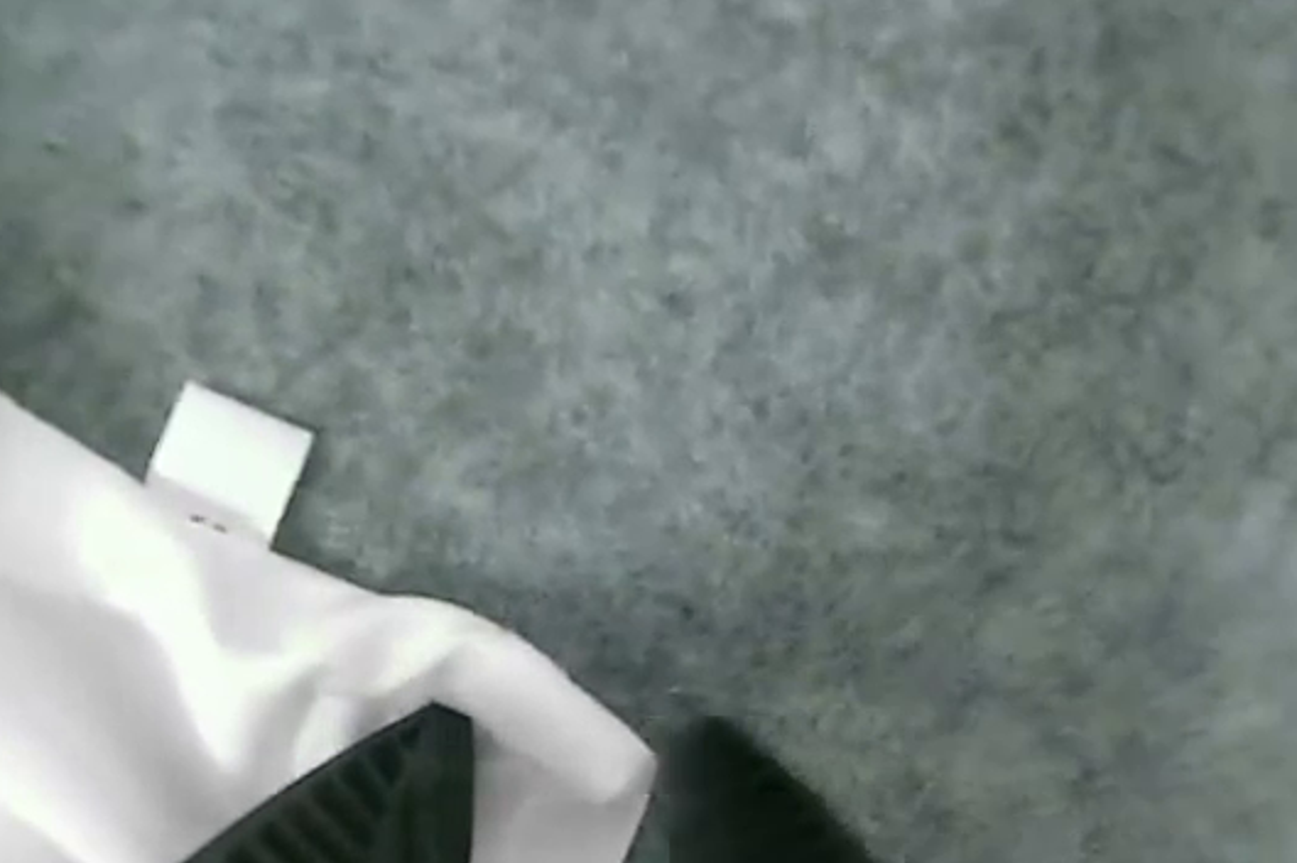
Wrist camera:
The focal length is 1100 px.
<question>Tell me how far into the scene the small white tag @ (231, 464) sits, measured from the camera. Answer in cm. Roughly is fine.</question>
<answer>about 11 cm</answer>
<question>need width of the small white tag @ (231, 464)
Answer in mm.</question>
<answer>about 14 mm</answer>
